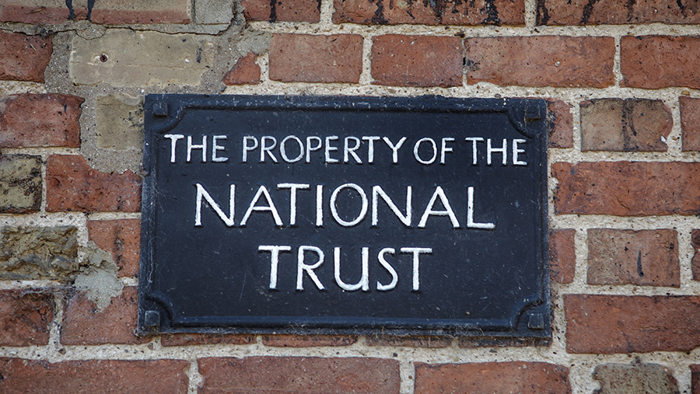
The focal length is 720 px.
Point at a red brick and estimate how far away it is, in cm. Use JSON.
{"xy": [540, 61], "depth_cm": 81.7}
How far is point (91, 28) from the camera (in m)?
0.821
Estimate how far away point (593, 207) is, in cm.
79.6
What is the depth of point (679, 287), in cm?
78.4
